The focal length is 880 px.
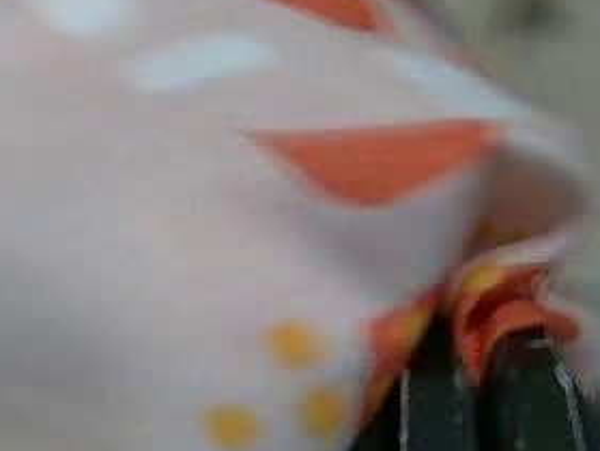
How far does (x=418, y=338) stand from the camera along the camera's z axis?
8.0 cm

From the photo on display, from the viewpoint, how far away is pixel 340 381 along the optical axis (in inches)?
2.92

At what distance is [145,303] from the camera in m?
0.075

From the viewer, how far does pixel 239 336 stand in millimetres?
74

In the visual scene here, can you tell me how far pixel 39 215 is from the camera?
8.0 centimetres

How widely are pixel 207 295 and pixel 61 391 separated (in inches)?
0.53

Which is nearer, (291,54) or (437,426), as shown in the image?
(437,426)

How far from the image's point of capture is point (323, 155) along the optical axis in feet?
0.285

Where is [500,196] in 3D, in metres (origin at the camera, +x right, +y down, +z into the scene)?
(0.021, -0.003, 0.090)

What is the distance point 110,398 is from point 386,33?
67 millimetres

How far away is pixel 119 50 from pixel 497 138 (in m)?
0.044

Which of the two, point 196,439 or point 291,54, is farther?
point 291,54

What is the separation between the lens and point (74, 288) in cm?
7.6

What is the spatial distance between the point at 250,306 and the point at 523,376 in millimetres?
25

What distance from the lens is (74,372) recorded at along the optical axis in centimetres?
7.3

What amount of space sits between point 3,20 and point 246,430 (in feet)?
0.191

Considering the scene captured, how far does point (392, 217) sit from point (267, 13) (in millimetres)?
43

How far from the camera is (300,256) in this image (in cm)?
8.0

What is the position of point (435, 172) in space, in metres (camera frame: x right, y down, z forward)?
(0.013, -0.005, 0.086)

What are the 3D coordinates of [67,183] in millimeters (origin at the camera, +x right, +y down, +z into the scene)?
(-21, -4, 83)
